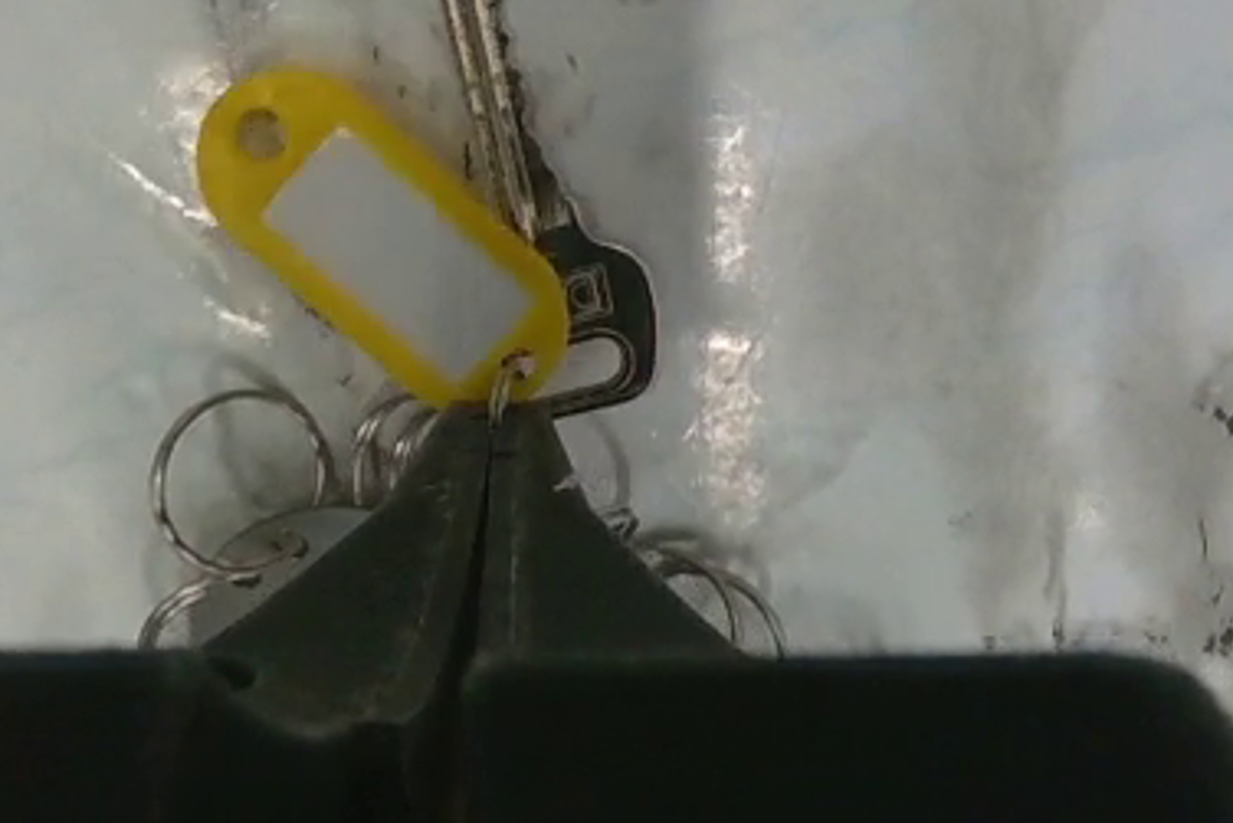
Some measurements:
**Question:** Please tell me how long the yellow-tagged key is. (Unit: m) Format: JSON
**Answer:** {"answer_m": 0.049}

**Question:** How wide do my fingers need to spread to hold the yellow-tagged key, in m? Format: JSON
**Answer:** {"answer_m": 0.022}

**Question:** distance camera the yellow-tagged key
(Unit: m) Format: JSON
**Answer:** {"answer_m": 0.143}

